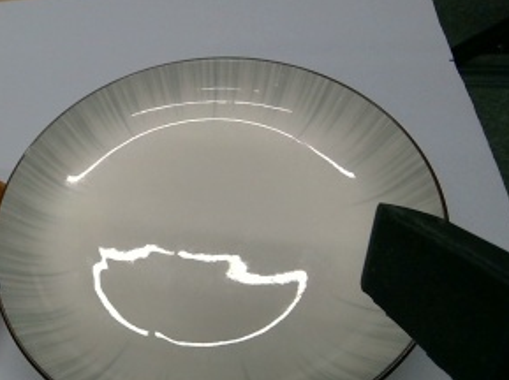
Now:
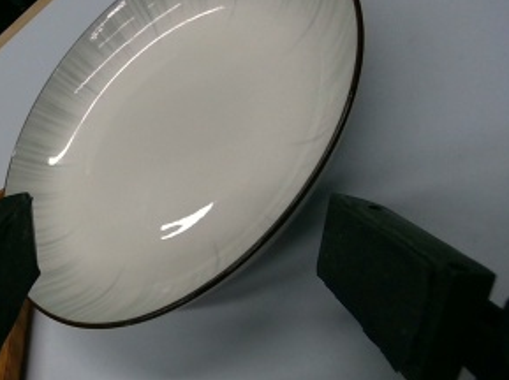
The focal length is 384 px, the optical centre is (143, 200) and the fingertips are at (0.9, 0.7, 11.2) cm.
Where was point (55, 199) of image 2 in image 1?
[52, 224]
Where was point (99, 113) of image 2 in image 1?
[128, 153]
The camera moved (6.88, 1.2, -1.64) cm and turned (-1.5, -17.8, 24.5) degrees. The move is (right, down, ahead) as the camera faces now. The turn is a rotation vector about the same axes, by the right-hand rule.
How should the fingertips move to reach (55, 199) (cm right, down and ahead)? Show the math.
In image 1: (52, 224)
Lens distortion: small
Without the rotation = (52, 224) rotated by (1.5, 17.8, -24.5) degrees = (185, 224)
Parallax in x = 185 - 55 = 130 px
Pixels from centre = 185 - 143 = 42 px
Depth = (focal length · move right - pixels from centre · move ahead) / parallax = (384 · 6.88 - 42 · (-1.64)) / 130 = (2641.92 - (-68.88)) / 130 = 2710.8 / 130 = 20.9 cm
Right of the camera = (x - centre x) · depth / focal length = (55 - 143) · 20.9 / 384 = -4.8 cm
Down from the camera = (y - centre y) · depth / focal length = (199 - 200) · 20.9 / 384 = -0.1 cm
Offset = (right, down, depth) - fingertips = (-4.8, -0.1, 20.9) - (0.9, 0.7, 11.2) = (-5.7, -0.8, 9.7) cm
Between the fingers? no
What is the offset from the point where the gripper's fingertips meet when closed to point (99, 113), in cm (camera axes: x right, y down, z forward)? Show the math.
In image 1: (128, 153)
Lens distortion: small
Without the rotation = (128, 153) rotated by (1.5, 17.8, -24.5) degrees = (225, 127)
Parallax in x = 225 - 99 = 126 px
Pixels from centre = 225 - 143 = 82 px
Depth = (focal length · move right - pixels from centre · move ahead) / parallax = (384 · 6.88 - 82 · (-1.64)) / 126 = (2641.92 - (-134.48)) / 126 = 2776.4 / 126 = 22.0 cm
Right of the camera = (x - centre x) · depth / focal length = (99 - 143) · 22.0 / 384 = -2.5 cm
Down from the camera = (y - centre y) · depth / focal length = (113 - 200) · 22.0 / 384 = -5.0 cm
Offset = (right, down, depth) - fingertips = (-2.5, -5.0, 22.0) - (0.9, 0.7, 11.2) = (-3.4, -5.7, 10.8) cm
Between the fingers? no
